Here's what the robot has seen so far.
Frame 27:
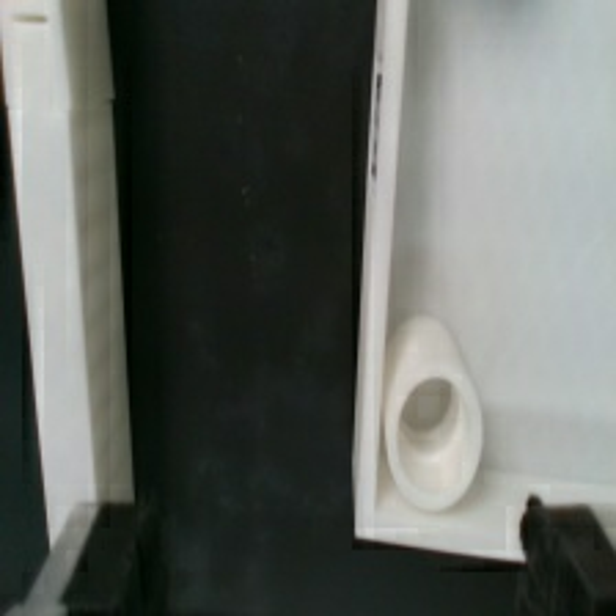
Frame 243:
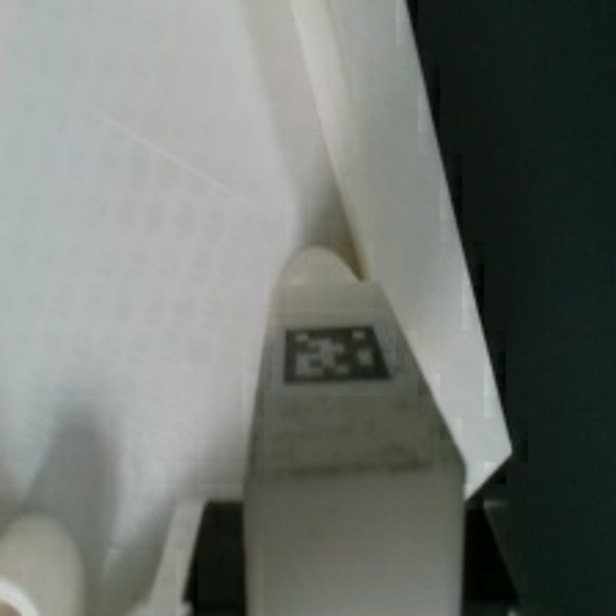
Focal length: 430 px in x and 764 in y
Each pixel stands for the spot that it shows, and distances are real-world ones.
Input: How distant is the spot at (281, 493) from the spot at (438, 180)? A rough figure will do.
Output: 3 inches
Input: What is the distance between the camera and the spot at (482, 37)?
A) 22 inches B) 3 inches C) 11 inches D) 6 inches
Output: D
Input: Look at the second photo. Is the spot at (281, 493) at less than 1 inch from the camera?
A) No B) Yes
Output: A
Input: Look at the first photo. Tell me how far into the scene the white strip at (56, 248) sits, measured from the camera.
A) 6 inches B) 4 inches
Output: A
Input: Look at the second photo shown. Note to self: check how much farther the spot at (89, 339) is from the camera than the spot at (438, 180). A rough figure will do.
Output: 1 inch
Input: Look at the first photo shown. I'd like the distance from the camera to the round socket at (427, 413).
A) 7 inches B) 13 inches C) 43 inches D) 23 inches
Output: A
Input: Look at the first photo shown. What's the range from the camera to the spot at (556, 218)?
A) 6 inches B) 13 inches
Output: A
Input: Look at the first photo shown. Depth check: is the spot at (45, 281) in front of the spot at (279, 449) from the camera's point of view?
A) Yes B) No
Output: A
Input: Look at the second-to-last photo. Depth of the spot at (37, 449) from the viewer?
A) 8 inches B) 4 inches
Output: A
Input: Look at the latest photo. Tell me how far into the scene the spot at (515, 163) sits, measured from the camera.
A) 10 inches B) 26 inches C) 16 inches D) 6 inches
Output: D
